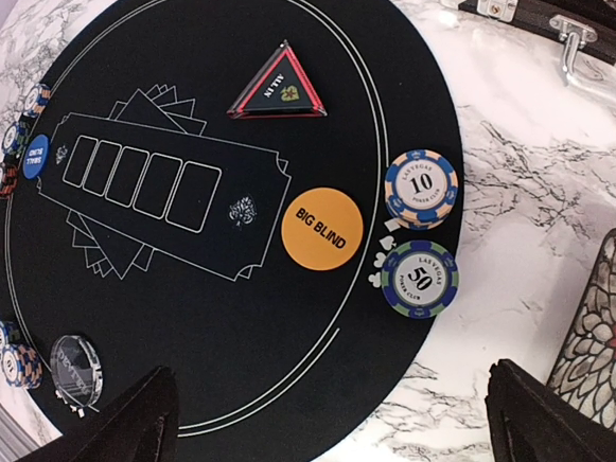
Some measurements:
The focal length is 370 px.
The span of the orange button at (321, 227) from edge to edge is 4.9 centimeters.
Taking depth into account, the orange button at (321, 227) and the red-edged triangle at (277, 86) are 10.4 centimeters apart.
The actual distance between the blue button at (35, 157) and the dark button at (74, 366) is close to 21.7 centimeters.
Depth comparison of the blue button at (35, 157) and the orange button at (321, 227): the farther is the blue button.
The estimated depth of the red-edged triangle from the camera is 24.1 centimeters.
